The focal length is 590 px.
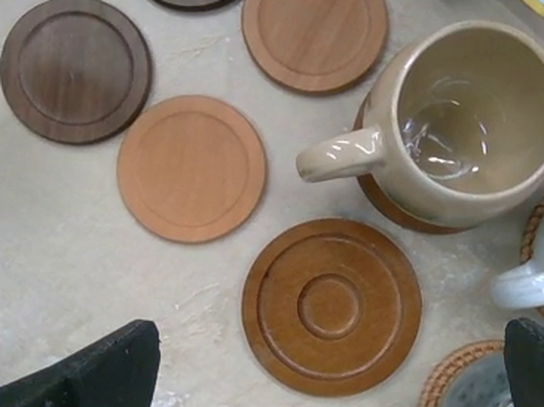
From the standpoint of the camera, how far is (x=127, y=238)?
370mm

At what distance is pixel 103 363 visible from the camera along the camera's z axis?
4.60 inches

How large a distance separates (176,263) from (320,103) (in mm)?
134

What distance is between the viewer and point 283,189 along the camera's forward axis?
1.209 feet

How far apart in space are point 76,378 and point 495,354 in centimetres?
27.1

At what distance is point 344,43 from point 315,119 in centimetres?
4.9

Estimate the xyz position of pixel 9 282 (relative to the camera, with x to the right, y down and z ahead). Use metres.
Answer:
(-0.160, 0.049, 0.371)

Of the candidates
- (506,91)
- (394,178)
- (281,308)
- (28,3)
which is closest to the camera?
(394,178)

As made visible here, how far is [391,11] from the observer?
377 mm

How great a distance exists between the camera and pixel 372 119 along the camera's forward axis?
0.971ft

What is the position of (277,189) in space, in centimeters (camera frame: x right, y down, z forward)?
(0.4, -0.8, 36.9)

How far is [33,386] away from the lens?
0.101 m

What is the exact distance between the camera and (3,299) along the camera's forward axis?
37.0cm

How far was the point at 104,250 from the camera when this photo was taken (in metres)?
0.370

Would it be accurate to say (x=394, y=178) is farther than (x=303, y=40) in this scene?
No

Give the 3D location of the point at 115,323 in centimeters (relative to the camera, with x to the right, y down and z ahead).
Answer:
(-9.6, 7.4, 36.6)

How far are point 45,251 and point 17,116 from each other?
8.4cm

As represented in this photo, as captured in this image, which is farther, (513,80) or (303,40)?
(303,40)

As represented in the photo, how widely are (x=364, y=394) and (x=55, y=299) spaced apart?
0.656 feet

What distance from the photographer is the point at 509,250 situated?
35.8cm

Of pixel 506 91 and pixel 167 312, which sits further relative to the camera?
pixel 167 312

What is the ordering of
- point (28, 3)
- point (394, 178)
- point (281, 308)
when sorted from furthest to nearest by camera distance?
1. point (28, 3)
2. point (281, 308)
3. point (394, 178)

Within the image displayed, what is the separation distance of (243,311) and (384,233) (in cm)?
10.0
